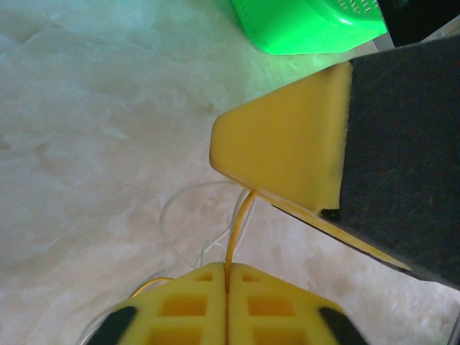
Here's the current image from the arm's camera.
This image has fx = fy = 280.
How far ahead along the tool axis is the green basket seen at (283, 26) from the TCP?
Approx. 22.6 centimetres.

Compute the x-y correction (end-effector frame, no approach) needed to point the gripper at the green basket.
Right: 5.2 centimetres, up: 8.1 centimetres.

